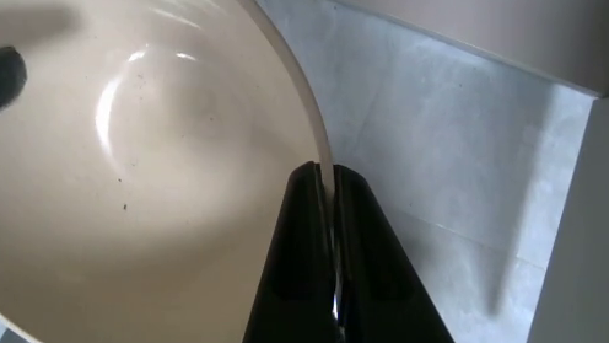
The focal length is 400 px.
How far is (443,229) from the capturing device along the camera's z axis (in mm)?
655

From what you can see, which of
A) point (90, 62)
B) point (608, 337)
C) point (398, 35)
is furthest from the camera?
point (398, 35)

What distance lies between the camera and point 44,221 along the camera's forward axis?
0.170 meters

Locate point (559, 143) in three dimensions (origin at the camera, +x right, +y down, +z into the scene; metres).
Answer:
(0.393, -0.043, 0.625)

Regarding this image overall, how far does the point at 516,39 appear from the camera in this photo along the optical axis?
50.1cm

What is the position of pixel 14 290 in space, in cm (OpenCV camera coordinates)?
(-11.3, 4.6, 15.2)

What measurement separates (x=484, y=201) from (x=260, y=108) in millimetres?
573

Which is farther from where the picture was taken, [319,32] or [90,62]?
[319,32]

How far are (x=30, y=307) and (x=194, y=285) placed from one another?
2.48 inches

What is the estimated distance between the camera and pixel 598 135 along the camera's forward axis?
0.480 metres

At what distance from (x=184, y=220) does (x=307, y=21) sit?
52.0cm

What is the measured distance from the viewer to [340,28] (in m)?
0.634

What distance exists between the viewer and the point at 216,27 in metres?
0.148

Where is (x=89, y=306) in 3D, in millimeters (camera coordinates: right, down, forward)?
(-90, 57, 164)

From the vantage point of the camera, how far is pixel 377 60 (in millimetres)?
636

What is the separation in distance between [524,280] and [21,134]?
705mm

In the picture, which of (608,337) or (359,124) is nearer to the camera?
(608,337)

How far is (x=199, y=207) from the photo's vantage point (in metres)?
0.188

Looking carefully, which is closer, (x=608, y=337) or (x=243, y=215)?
(x=243, y=215)

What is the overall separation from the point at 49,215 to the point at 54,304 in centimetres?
3.8

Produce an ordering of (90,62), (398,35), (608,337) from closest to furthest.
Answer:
(90,62) → (608,337) → (398,35)

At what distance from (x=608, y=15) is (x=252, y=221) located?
1.747 ft

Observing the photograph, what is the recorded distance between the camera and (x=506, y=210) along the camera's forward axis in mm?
642
